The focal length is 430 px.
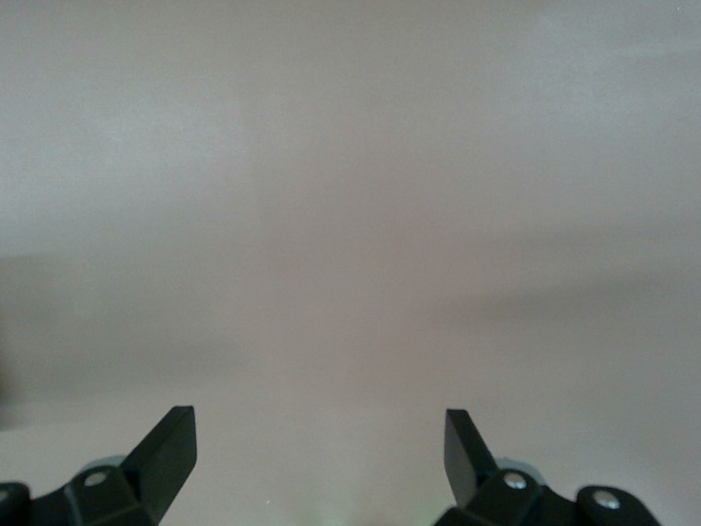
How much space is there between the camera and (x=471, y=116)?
0.501 m

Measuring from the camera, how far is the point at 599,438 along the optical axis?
58.7cm

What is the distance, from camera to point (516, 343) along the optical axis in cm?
56.1

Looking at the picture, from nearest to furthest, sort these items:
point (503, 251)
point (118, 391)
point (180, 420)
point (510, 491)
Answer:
point (510, 491) → point (180, 420) → point (503, 251) → point (118, 391)

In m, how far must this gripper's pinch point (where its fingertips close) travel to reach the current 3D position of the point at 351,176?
0.394

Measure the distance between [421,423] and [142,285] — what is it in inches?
16.65

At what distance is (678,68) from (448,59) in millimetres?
263

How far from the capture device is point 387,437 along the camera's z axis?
0.598 metres

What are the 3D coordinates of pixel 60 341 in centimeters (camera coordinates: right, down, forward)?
(-40.4, 10.6, 58.0)

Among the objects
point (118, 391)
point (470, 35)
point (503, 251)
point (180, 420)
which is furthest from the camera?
point (118, 391)

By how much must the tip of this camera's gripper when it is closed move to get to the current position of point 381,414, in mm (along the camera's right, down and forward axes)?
(50, 150, 427)

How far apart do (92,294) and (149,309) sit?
0.079 m

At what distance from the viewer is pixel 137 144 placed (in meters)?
0.520

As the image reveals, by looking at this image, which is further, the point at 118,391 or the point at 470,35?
the point at 118,391

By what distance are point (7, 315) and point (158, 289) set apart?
0.218 meters

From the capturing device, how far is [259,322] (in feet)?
1.857

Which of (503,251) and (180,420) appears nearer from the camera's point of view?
(180,420)

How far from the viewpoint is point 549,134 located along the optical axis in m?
0.502

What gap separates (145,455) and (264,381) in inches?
19.10

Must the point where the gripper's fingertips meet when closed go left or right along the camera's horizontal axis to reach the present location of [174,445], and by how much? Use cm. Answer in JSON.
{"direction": "left", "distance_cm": 4.5}

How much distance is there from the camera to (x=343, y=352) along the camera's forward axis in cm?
57.2

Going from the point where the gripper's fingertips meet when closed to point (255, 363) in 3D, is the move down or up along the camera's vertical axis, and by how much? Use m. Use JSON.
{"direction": "down", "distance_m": 0.075}

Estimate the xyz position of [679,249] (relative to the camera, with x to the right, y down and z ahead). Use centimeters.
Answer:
(40.9, -1.9, 52.6)

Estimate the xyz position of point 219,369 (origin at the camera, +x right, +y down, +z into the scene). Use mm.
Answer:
(-184, 145, 583)

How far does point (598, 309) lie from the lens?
21.53 inches

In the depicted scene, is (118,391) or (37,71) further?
(118,391)

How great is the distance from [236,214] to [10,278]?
323 mm
